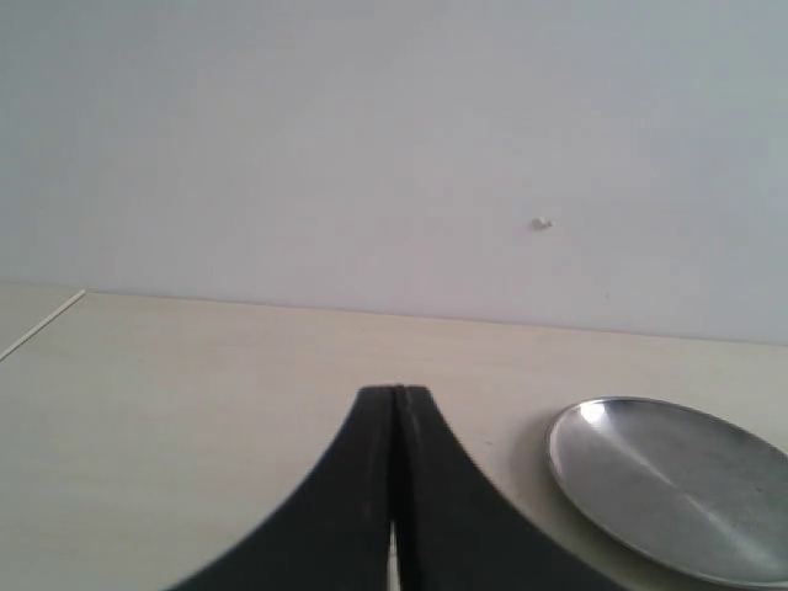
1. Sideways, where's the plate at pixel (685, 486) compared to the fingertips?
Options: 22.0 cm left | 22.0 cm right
22.0 cm right
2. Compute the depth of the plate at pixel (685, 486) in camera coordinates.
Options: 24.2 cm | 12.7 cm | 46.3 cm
46.3 cm
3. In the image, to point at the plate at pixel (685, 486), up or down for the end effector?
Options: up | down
down
